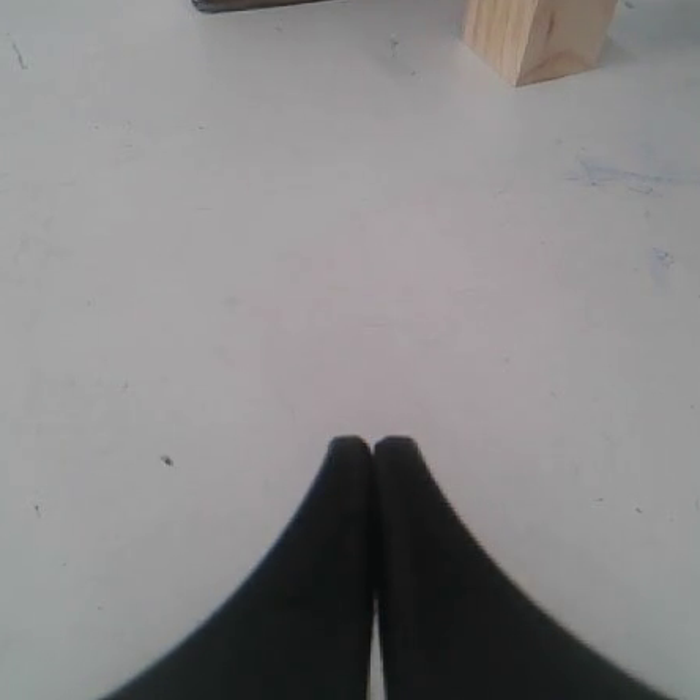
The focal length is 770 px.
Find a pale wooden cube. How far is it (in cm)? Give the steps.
Location: (539, 8)
Edge pixels: (465, 14), (614, 14)
Apparent size = 614 - 465 = 149 px
Real size ~ 8.4 cm
Distance = focal length * real size / apparent size = 770 * 8.4 / 149 = 43.4 cm
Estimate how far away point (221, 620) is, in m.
0.07
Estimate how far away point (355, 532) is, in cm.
8.8
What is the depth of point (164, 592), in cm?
22.2
